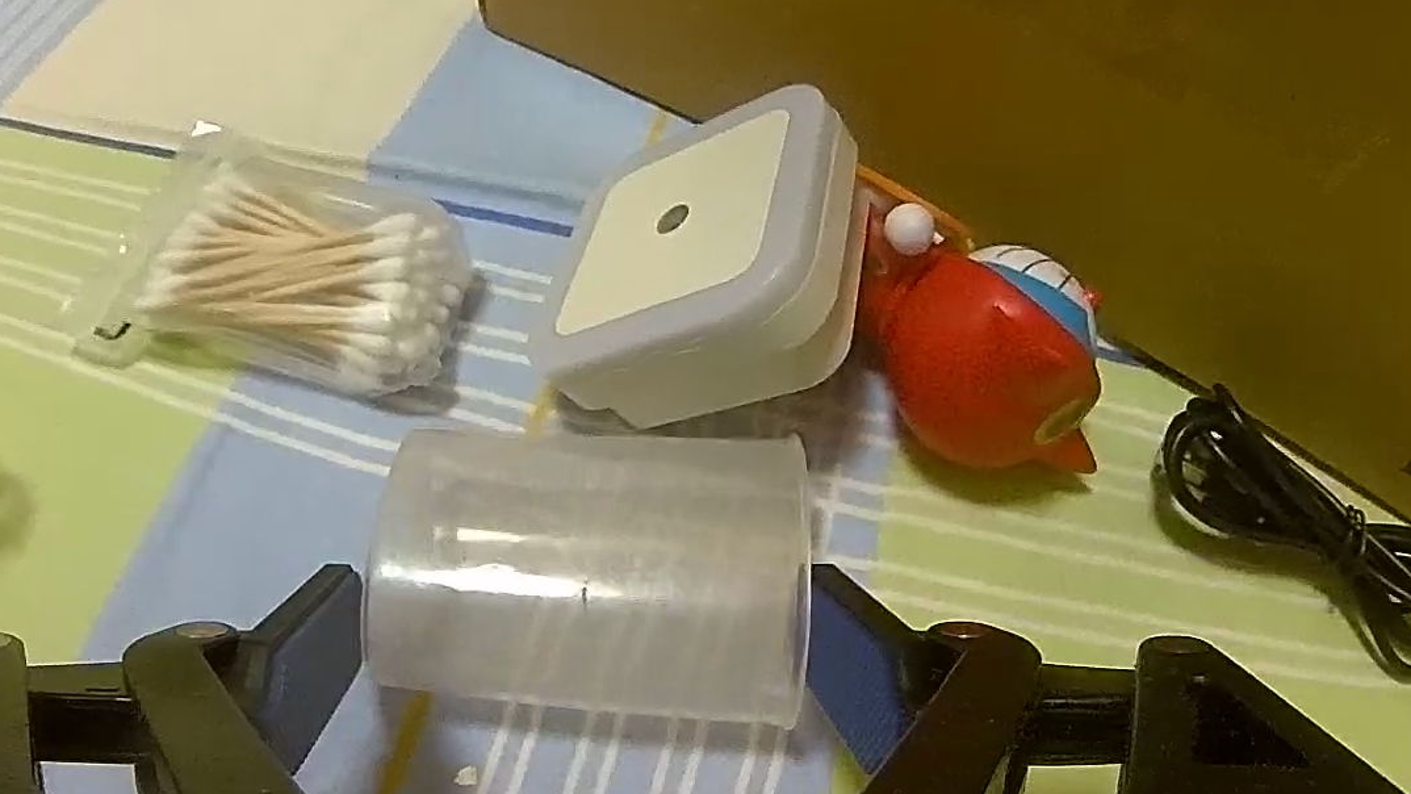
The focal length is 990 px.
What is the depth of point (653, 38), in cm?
24.8
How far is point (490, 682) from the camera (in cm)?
13.7
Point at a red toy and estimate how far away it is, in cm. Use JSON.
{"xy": [987, 337], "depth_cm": 17.1}
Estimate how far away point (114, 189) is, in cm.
25.8
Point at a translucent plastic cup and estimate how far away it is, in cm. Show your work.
Pixel: (636, 575)
Endpoints: (372, 549), (808, 582)
Apparent span = √((808 − 372)² + (582 − 549)²) = 437 px
Actual span ≈ 6.2 cm
Distance from the camera = focal length × actual span / apparent span = 990 × 6.2 / 437 = 14.0 cm
